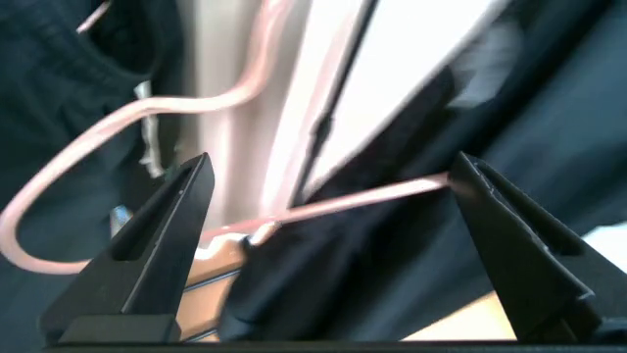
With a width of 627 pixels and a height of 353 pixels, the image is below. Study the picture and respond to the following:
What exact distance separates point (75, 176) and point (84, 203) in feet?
0.166

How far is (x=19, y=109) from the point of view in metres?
0.231

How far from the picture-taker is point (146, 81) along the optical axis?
318 millimetres

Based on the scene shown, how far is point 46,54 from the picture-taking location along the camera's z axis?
9.22 inches

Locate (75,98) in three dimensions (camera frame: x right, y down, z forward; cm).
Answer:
(-19.6, -6.7, 26.6)

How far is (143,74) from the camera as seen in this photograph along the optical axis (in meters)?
0.305

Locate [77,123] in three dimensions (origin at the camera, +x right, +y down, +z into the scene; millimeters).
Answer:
(-202, -48, 276)

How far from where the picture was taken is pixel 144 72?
308 mm

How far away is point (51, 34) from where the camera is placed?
23.0 centimetres

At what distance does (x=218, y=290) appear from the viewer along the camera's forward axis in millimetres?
1160

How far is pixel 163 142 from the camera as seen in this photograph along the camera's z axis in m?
0.440

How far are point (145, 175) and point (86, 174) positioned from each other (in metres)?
0.123

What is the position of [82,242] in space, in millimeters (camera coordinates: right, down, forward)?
(-269, 77, 376)

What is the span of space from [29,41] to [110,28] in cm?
12.8

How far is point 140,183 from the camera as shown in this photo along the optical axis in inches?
16.86
